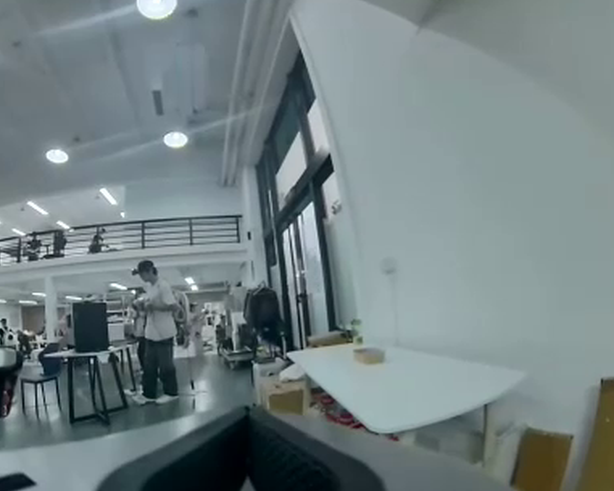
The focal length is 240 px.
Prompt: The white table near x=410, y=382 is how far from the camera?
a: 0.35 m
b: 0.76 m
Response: b: 0.76 m

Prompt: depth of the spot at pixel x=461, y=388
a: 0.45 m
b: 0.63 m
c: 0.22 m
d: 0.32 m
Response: b: 0.63 m

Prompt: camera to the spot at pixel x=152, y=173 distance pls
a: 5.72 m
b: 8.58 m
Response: a: 5.72 m

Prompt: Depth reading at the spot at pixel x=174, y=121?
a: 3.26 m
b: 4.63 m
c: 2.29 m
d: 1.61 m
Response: b: 4.63 m

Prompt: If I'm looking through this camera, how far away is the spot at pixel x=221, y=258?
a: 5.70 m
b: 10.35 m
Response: a: 5.70 m

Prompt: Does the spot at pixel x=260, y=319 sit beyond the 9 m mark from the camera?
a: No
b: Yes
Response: a: No

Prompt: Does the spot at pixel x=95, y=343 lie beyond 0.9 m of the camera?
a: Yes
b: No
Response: a: Yes

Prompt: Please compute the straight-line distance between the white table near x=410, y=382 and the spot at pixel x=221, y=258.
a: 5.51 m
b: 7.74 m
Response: a: 5.51 m

